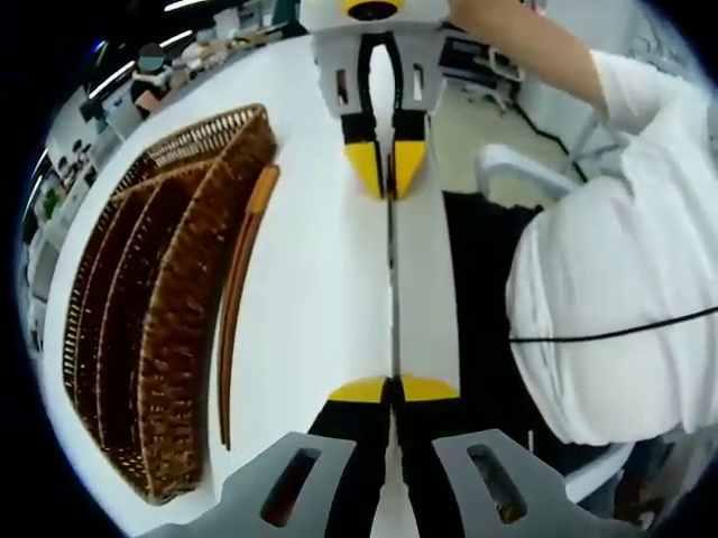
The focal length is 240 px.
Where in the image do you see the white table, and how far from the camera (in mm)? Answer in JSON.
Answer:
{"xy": [314, 280], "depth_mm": 146}

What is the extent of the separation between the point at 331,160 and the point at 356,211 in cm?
6.9

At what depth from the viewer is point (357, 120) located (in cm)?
13.0

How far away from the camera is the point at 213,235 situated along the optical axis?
0.445 ft

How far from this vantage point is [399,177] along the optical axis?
15.6cm

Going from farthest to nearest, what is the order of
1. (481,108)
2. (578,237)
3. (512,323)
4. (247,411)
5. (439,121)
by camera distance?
1. (481,108)
2. (439,121)
3. (512,323)
4. (578,237)
5. (247,411)

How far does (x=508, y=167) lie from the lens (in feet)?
1.09

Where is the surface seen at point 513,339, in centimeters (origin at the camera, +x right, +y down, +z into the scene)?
(14.0, 6.7, 21.9)

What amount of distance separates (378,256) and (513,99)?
3.10 m

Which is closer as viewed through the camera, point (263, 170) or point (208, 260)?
point (208, 260)

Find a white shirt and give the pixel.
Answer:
(606, 314)

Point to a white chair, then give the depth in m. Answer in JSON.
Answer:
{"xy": [519, 163], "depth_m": 0.330}

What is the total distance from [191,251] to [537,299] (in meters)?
0.29

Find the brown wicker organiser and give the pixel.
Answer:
[146,336]

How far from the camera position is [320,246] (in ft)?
0.51

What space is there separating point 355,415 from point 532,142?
2296mm

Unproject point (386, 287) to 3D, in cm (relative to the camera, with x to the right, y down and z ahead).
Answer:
(0.3, 0.7, 14.5)

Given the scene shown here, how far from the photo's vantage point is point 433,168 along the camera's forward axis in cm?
19.4

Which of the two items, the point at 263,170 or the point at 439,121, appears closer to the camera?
the point at 263,170

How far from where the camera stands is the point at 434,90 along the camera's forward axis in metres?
0.11

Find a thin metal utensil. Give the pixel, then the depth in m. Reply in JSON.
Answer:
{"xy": [392, 291], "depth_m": 0.144}

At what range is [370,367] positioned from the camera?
0.12 m
